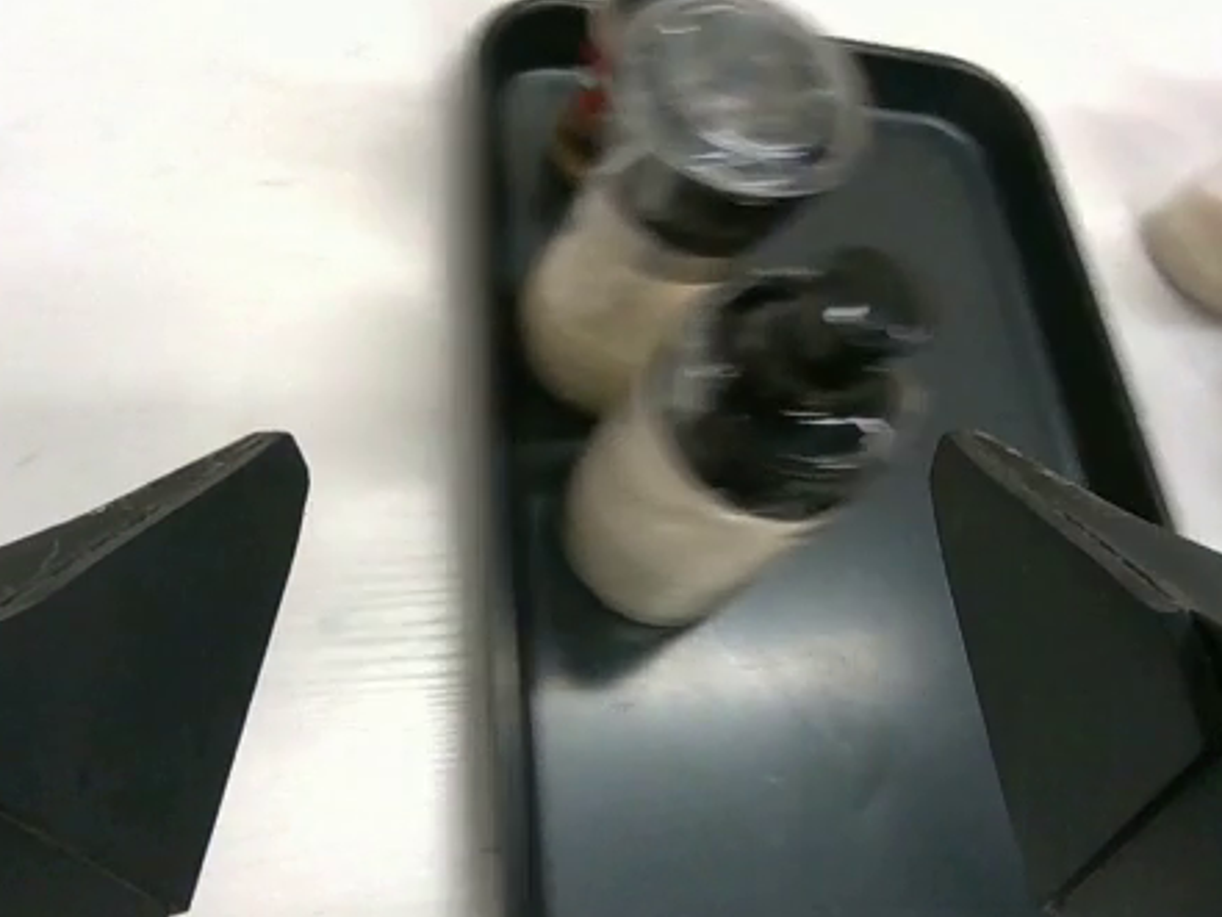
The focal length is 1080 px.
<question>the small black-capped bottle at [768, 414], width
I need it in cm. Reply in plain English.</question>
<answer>Somewhere near 5.4 centimetres.</answer>
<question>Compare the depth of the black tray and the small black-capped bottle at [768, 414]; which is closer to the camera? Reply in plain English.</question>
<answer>The small black-capped bottle is closer.</answer>
